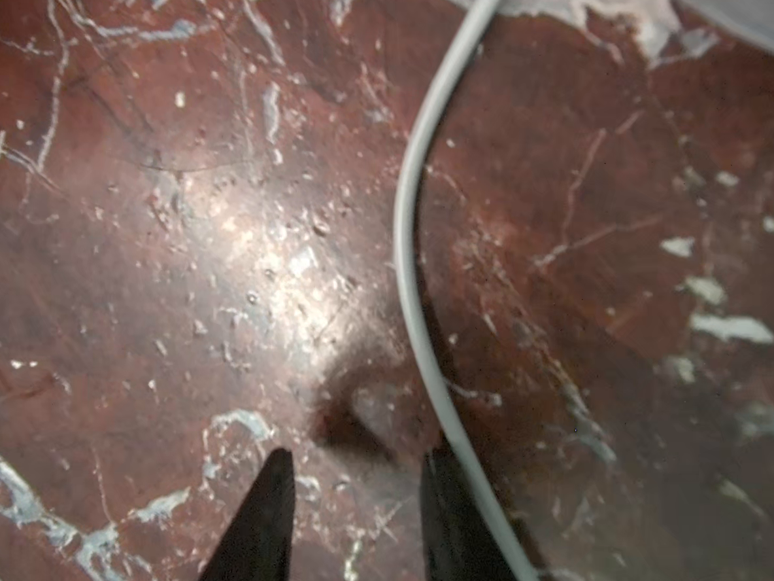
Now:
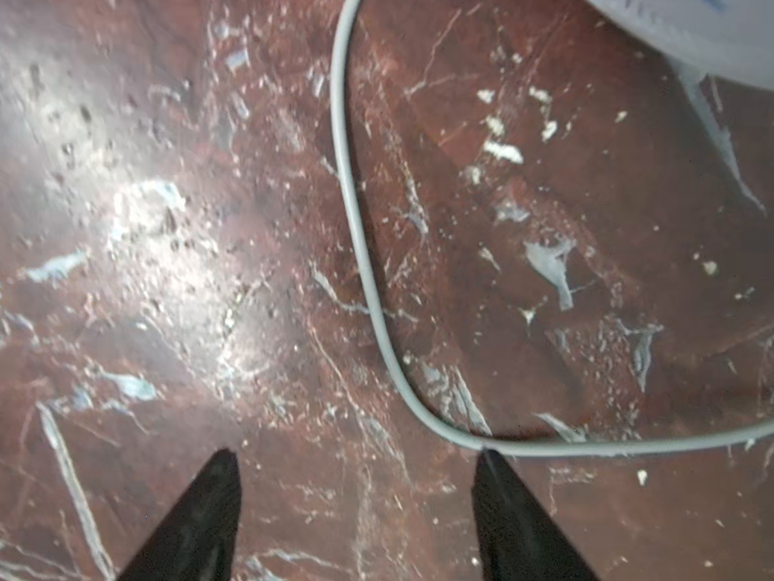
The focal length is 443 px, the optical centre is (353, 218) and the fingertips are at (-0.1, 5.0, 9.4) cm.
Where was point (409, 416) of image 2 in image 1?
out of view
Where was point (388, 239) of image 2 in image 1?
[552, 472]
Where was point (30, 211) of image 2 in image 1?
[128, 451]
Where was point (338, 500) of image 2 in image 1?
out of view
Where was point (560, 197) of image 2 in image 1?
out of view
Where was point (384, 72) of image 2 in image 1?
[498, 242]
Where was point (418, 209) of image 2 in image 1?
[592, 426]
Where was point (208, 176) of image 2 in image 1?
[294, 402]
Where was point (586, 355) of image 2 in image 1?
out of view
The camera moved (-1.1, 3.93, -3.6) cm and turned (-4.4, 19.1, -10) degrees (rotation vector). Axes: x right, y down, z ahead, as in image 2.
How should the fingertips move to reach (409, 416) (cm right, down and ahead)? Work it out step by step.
Match in image 1: out of view, so can't triangulate
Depth by eye ≈ 15.2 cm
Right of the camera ≈ 1.9 cm
Down from the camera ≈ 6.4 cm
Offset = (right, down, depth) - fingertips = (1.9, 6.4, 15.2) - (-0.1, 5.0, 9.4) = (2.0, 1.4, 5.8) cm
Would closing now pinch that exact spot? no
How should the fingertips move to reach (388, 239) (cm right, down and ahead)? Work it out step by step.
Match in image 1: (552, 472)
Lens distortion: small
Corrected for the turn = (552, 472) rotated by (4.4, -19.1, 10) degrees = (351, 428)
Shift in y = 428 - 239 = 189 px
Pixels from centre = 428 - 218 = 210 px
Depth = (focal length × move down - pixels from centre × move ahead) / shift = (443 × 3.93 - 210 × (-3.6)) / 189 = (1740.99 - (-756)) / 189 = 2496.99 / 189 = 13.2 cm
Right of the camera = (x - centre x) × depth / focal length = (388 - 353) × 13.2 / 443 = 1.0 cm
Down from the camera = (y - centre y) × depth / focal length = (239 - 218) × 13.2 / 443 = 0.6 cm
Offset = (right, down, depth) - fingertips = (1.0, 0.6, 13.2) - (-0.1, 5.0, 9.4) = (1.1, -4.4, 3.8) cm
Would closing now pinch that exact spot? no
